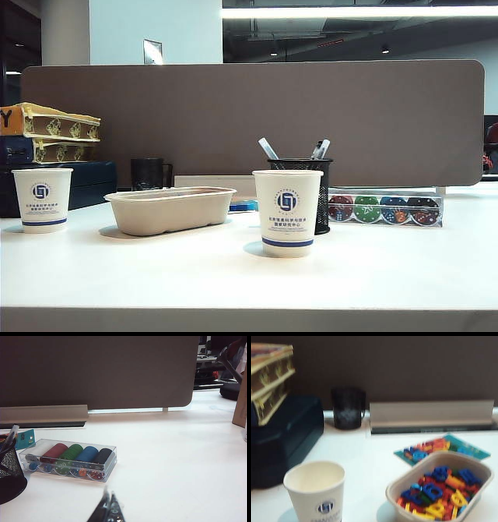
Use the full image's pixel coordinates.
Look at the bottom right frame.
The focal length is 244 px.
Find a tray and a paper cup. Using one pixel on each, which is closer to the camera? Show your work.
Tray: at (403, 497), depth ≈ 36.8 cm
Paper cup: at (317, 499), depth ≈ 28.8 cm
Compare the depths: 28.8 < 36.8
Closer to the camera: paper cup
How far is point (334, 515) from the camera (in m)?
0.317
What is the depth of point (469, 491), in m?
0.390
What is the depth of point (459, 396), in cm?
73.9
